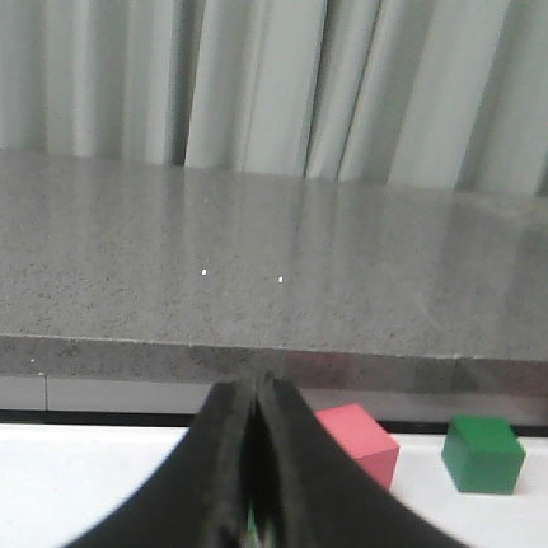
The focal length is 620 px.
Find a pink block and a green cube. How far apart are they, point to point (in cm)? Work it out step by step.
Pink block: at (357, 432), depth ≈ 52.0 cm
Green cube: at (482, 454), depth ≈ 52.9 cm
Offset across the image ≈ 10.8 cm
Depth offset = 52.9 - 52.0 = 0.9 cm
Straight-line distance = √(offset across the image² + depth offset²) = √(10.8² + 0.9²) = 10.8 cm
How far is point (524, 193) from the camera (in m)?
1.204
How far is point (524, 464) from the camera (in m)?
0.590
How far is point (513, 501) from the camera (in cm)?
54.4
